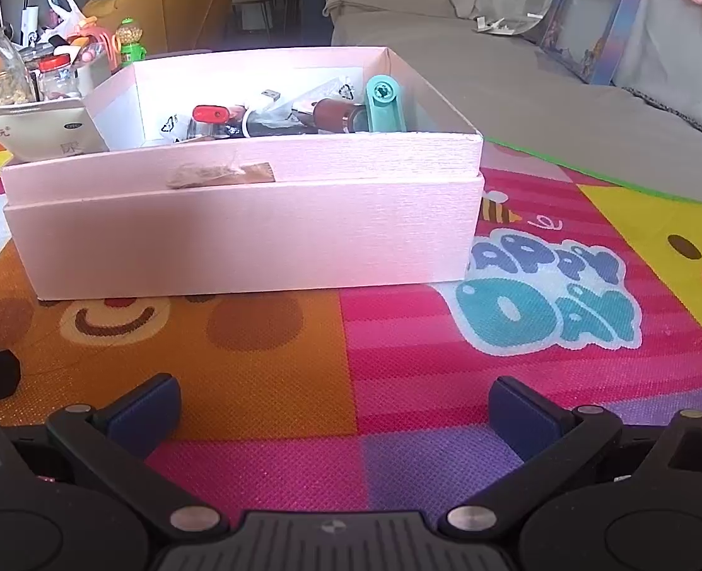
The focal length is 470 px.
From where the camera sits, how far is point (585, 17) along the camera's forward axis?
977mm

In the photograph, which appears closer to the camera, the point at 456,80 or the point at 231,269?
the point at 231,269

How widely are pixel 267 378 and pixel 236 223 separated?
0.06 m

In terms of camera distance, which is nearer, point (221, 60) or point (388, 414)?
point (388, 414)

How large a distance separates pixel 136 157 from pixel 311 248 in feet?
0.25

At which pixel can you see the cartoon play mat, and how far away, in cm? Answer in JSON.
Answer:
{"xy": [516, 348], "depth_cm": 17.7}

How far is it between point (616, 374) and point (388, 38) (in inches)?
46.58

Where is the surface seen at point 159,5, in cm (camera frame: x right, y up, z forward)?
(-79.8, 117.0, 160.3)

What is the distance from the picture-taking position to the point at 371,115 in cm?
25.0

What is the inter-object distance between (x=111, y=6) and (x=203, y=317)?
2.15 metres

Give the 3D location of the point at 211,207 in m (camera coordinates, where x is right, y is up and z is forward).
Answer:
(-0.052, 0.029, 0.170)

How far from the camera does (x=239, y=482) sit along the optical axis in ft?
0.42

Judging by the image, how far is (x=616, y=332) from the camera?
0.638ft

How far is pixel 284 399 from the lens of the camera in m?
0.16

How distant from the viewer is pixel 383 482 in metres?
0.13

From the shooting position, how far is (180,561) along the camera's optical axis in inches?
1.84

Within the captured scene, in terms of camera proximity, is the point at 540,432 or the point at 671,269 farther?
the point at 671,269

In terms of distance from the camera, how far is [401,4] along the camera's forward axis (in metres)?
1.71
